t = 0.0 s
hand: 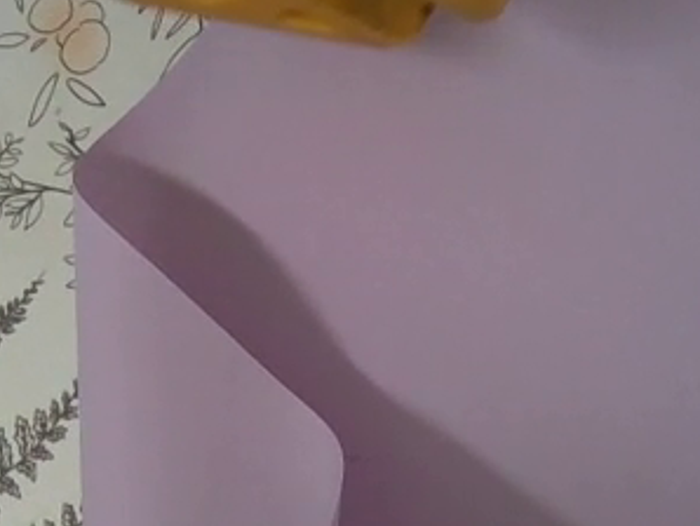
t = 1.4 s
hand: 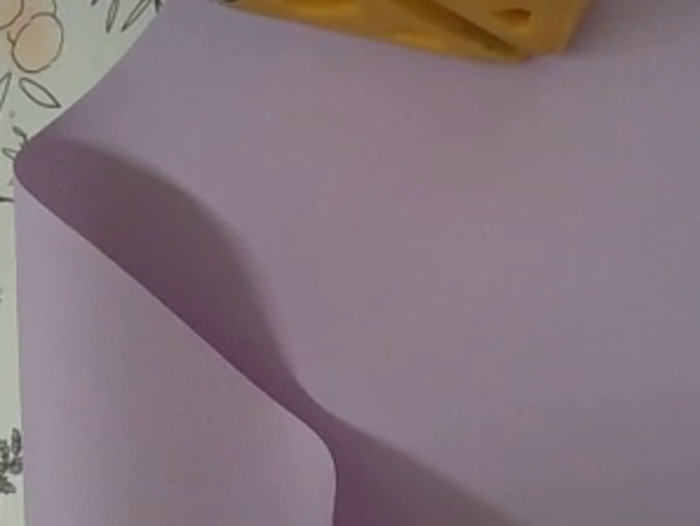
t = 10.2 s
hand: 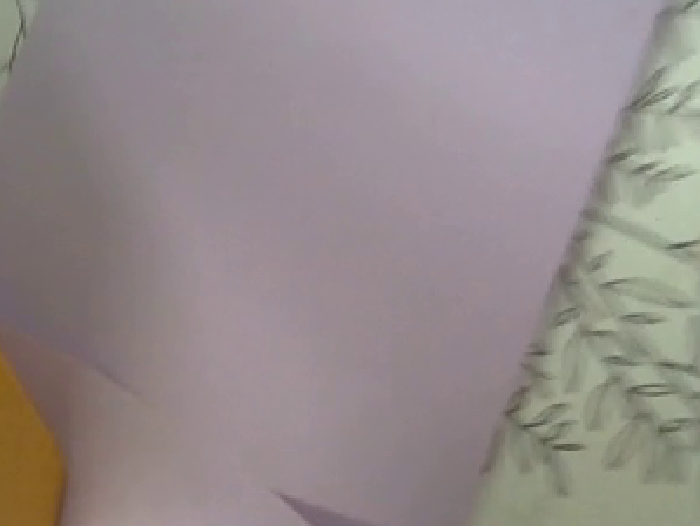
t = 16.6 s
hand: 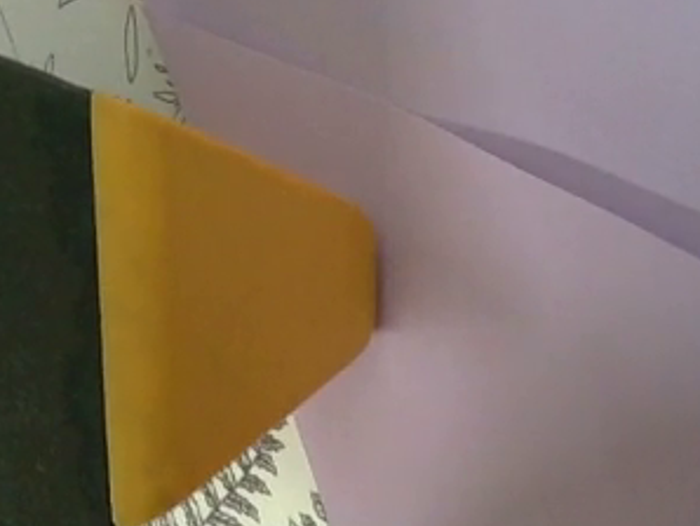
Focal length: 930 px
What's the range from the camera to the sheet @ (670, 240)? 85 mm
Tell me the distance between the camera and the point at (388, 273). 104 mm
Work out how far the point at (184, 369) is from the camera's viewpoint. 73 mm
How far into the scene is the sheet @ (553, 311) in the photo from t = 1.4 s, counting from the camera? 105 mm
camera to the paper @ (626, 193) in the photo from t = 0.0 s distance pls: 119 mm
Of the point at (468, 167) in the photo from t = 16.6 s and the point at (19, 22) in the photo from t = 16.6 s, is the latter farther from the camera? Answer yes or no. yes
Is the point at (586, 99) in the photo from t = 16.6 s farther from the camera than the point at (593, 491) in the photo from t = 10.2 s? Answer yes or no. no
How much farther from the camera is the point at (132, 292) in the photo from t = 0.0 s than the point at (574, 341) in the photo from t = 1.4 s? 28 mm
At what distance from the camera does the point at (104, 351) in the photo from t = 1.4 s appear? 118 mm
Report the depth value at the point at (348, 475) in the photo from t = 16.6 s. 109 mm
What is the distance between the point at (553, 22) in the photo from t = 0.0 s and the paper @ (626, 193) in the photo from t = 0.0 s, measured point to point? 27 mm
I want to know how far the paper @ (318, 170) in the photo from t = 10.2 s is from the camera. 134 mm
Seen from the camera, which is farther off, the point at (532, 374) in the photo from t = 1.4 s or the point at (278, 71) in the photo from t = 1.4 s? the point at (278, 71) in the photo from t = 1.4 s
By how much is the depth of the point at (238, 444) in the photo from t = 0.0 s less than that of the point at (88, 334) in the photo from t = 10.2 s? 23 mm
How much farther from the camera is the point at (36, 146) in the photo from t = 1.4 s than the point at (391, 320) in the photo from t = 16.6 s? 29 mm
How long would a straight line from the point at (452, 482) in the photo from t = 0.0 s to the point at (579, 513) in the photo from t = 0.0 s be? 15 mm
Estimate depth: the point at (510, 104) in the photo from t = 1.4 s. 113 mm
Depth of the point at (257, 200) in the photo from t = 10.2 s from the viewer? 136 mm
